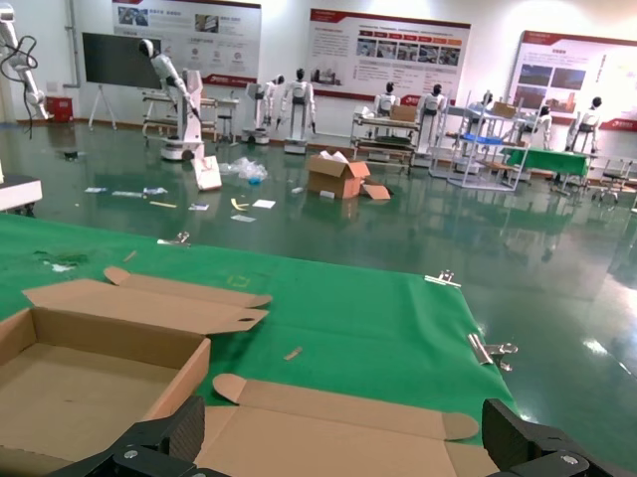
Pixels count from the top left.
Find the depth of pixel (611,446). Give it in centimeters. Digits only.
138.1

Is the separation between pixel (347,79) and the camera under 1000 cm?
yes

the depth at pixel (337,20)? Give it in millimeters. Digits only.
6010

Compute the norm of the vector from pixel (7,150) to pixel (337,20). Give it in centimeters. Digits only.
489.5

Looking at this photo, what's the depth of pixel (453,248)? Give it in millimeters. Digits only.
3286

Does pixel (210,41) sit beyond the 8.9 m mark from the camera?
no

